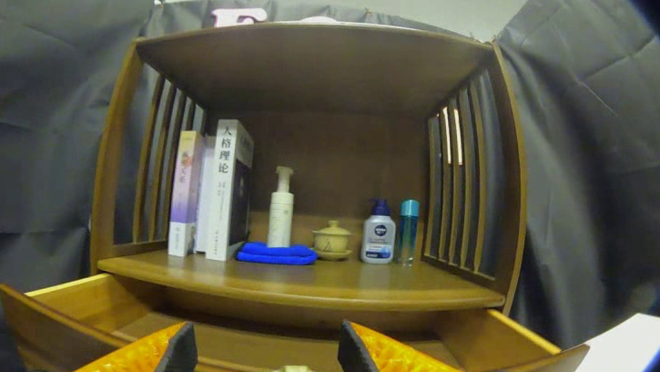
**Question:** Order the white-and-blue bottle at (379,232) and the folded blue cloth at (276,253) by distance to the camera: which is closest?
**Answer:** folded blue cloth

**Question:** Depth of the shelf roof at (315,56) from the viewer? Use mm. Digits only.
**Answer:** 433

**Question:** How far away does the spot at pixel (190,74) sit from the point where this was shot? Use mm. Digits only.
**Answer:** 480

**Question:** In the actual world, the small clay teapot at (333,241) is how far from the folded blue cloth at (276,253)? Use mm. Digits only.
**Answer:** 126

**Question:** How far is the white pump bottle at (281,208) from me, looking through this camera? Use mm. Digits only.
**Answer:** 568

**Question:** Say the depth of the countertop at (323,285). Use mm. Digits only.
**Answer:** 368

**Question:** farther from camera: the spot at pixel (222,330) or the spot at pixel (57,157)?
**Answer:** spot at pixel (57,157)

